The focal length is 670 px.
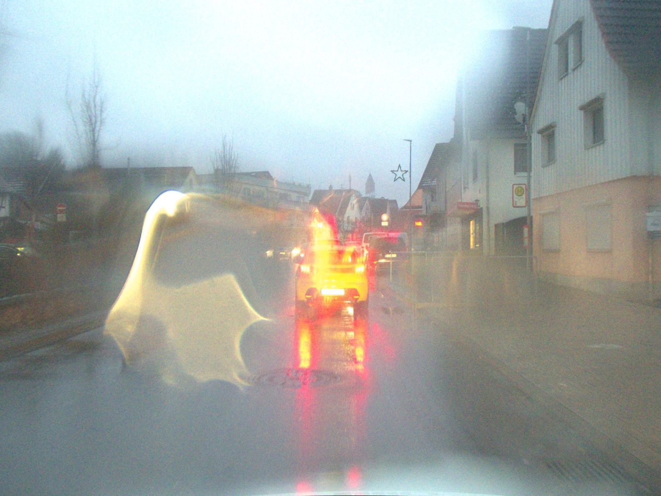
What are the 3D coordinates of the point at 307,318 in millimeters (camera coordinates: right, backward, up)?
(-492, -14692, -1481)

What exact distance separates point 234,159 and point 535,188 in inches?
979

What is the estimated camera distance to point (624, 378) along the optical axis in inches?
287

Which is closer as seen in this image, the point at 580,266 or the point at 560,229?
the point at 580,266

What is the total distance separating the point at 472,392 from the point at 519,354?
2518mm

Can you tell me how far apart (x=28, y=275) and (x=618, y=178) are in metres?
13.6

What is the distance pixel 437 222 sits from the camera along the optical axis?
5808 cm

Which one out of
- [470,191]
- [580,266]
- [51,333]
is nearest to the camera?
[51,333]

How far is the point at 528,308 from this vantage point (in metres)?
14.6

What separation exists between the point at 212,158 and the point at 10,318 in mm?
34116

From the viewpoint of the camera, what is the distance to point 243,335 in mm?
11370

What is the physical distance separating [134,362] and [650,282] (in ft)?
40.5

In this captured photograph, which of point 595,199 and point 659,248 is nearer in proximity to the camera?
point 659,248

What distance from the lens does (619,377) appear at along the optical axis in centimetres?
732

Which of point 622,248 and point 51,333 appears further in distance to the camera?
point 622,248

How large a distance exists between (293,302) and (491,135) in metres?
16.5

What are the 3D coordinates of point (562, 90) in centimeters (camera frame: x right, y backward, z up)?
(720, -2045, 465)

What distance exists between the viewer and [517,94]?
22994 millimetres

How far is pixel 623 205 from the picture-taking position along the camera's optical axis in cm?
1637

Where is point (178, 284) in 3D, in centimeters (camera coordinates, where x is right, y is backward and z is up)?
(-532, -2355, -123)

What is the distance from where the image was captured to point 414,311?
1561cm

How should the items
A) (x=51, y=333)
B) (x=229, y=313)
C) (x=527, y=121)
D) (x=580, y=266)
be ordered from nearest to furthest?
(x=51, y=333) → (x=229, y=313) → (x=580, y=266) → (x=527, y=121)

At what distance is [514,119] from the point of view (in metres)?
23.5
